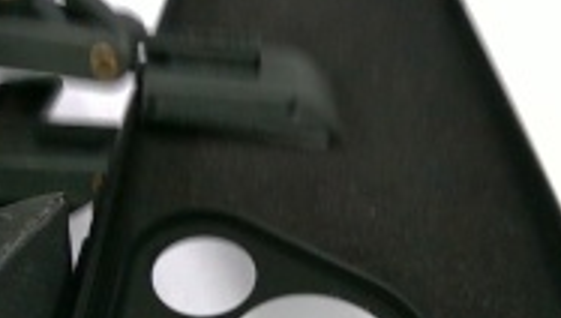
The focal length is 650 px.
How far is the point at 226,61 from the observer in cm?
13.8

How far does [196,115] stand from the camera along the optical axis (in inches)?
5.15

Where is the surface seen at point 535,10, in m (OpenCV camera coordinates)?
(0.101, -0.059, 0.261)

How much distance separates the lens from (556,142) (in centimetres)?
23.8

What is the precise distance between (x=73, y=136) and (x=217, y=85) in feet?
0.13

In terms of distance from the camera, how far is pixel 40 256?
8.1cm

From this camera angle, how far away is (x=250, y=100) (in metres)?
0.13

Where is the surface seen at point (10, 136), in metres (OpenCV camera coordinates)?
(-0.059, -0.005, 0.143)

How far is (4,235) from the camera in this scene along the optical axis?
0.08 metres

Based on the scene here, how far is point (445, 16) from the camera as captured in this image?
0.25m

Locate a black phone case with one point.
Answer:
[364, 280]

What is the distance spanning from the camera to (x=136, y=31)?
13.2cm
